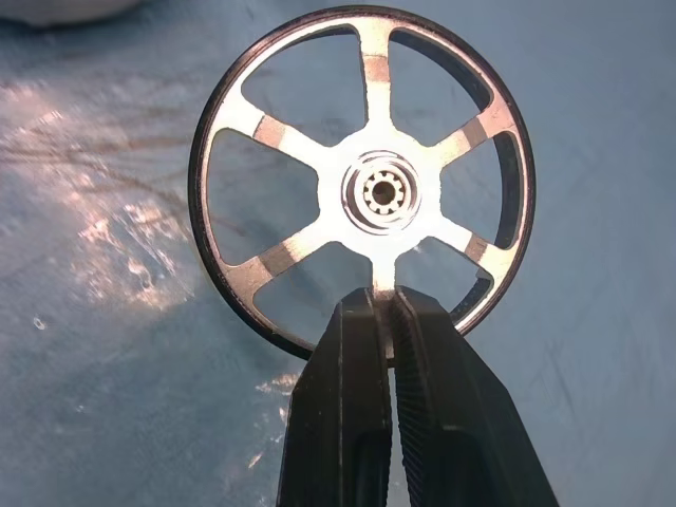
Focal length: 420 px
| more distant: the surface at (x=472, y=74) or the surface at (x=162, y=466) | the surface at (x=162, y=466) |
| depth at the surface at (x=308, y=377) | 0.07m |
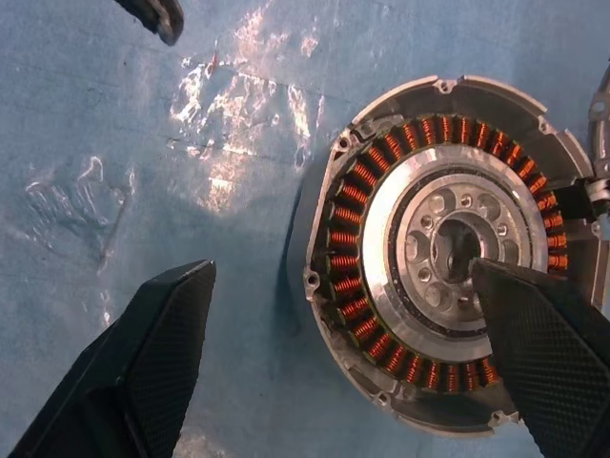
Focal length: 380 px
| depth at the surface at (x=362, y=64) | 0.13m |
